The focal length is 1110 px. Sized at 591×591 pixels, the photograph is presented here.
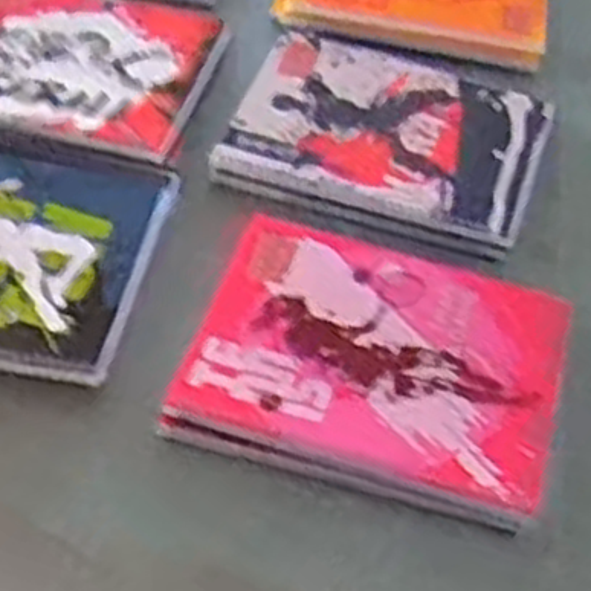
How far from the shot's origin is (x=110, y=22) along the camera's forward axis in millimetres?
794

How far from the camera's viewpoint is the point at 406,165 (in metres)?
0.722

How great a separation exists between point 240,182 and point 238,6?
184 mm

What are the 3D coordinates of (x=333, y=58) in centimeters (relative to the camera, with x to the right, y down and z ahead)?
(2.7, -17.1, 79.1)

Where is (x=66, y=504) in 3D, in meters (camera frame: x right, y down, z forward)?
(-0.113, 0.102, 0.574)

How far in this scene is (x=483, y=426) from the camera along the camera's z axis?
1.962 ft

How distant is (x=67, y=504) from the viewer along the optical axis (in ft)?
1.880

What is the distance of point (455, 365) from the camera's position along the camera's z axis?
625 mm

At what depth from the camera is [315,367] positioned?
0.613 metres

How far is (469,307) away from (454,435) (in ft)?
0.290

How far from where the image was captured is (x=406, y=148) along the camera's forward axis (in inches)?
28.82

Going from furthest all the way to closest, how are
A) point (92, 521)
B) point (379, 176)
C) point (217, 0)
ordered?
point (217, 0) > point (379, 176) > point (92, 521)

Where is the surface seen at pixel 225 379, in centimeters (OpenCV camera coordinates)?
(-3.7, 4.4, 60.5)

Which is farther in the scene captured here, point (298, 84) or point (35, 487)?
point (298, 84)

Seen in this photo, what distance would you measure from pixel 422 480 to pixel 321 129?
0.865ft

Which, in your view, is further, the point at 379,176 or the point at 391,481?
the point at 379,176

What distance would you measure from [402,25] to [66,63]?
25.1 cm

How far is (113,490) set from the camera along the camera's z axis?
0.582 metres

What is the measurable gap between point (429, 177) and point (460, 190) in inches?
0.84

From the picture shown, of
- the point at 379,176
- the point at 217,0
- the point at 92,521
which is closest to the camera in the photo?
the point at 92,521

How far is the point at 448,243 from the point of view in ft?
2.298

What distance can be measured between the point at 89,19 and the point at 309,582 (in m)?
0.439

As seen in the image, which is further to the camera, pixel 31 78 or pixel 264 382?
pixel 31 78
